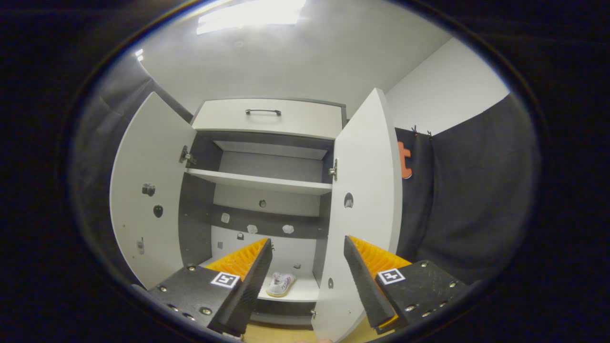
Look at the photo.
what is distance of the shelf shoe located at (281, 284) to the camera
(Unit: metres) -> 0.432 m.
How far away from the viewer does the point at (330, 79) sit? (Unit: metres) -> 1.474 m.
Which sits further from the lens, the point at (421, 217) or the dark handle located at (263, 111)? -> The point at (421, 217).
